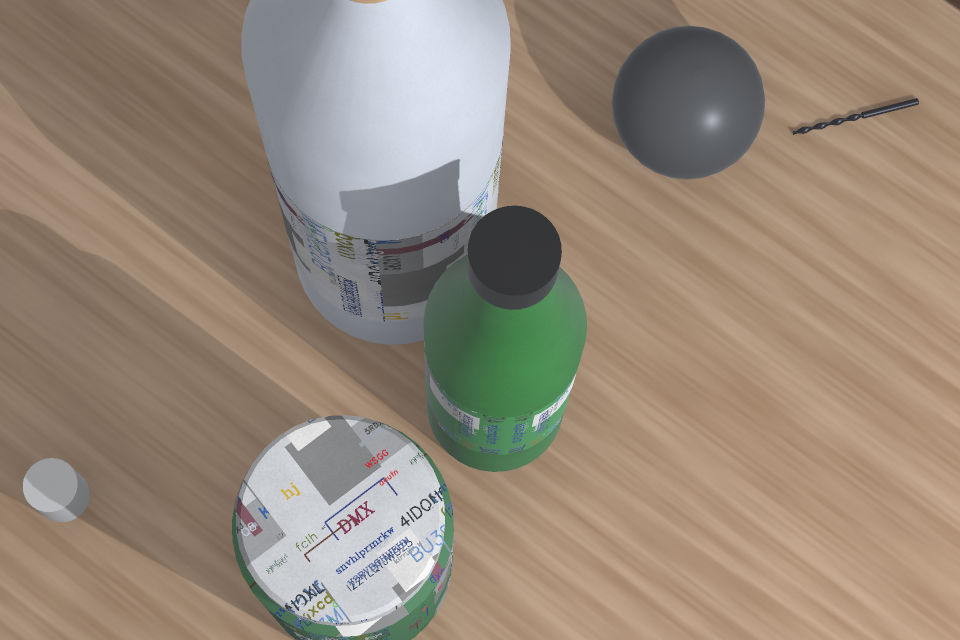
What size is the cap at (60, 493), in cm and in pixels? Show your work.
Real span ≈ 3.0 cm
Edge pixels: (30, 467), (81, 512)
Apparent span = sqrt((81 - 30)^2 + (512 - 467)^2) = 68 px
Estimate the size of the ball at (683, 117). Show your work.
Real span ≈ 6.5 cm
Edge pixels: (664, 175), (712, 30)
Apparent span = sqrt((712 - 664)^2 + (175 - 30)^2) = 153 px
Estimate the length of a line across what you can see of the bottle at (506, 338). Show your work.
Real span ≈ 5.9 cm
Edge pixels: (424, 341), (585, 336)
Apparent span = sqrt((585 - 424)^2 + (341 - 336)^2) = 161 px
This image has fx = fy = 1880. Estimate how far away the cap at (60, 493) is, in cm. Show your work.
Distance = focal length * real span / apparent span = 1880 * 3.0 / 68 = 82.9 cm
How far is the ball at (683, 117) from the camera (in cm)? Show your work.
Distance = focal length * real span / apparent span = 1880 * 6.5 / 153 = 79.9 cm
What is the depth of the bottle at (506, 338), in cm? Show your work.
Distance = focal length * real span / apparent span = 1880 * 5.9 / 161 = 68.9 cm
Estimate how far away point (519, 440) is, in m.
0.751
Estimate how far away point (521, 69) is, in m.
0.862
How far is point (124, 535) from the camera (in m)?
0.804
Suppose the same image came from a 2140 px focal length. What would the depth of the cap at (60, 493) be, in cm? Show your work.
Distance = focal length * real span / apparent span = 2140 * 3.0 / 68 = 94.4 cm
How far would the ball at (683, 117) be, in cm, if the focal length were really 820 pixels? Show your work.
Distance = focal length * real span / apparent span = 820 * 6.5 / 153 = 34.8 cm
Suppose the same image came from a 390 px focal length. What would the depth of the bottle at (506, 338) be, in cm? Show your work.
Distance = focal length * real span / apparent span = 390 * 5.9 / 161 = 14.3 cm
